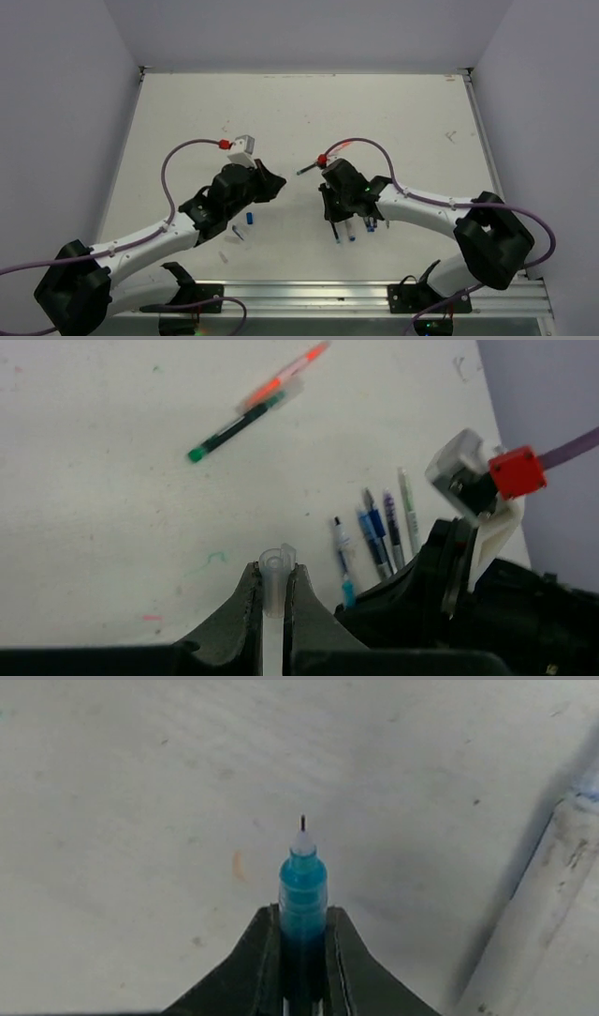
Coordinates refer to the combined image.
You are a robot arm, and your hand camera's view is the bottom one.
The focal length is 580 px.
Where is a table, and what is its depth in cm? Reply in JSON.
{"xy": [121, 686], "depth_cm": 17.0}
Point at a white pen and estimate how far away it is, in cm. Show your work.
Pixel: (554, 899)
Edges: (534, 856), (583, 881)
Apparent size = sqrt((583 - 534)**2 + (881 - 856)**2) = 55 px
Real size ~ 1.4 cm
Distance from the camera = focal length * real size / apparent size = 580 * 1.4 / 55 = 14.8 cm
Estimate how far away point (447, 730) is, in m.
0.15
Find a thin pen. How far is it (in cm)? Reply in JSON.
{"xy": [301, 884], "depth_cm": 10.8}
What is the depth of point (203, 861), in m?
0.18
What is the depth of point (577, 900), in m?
0.16
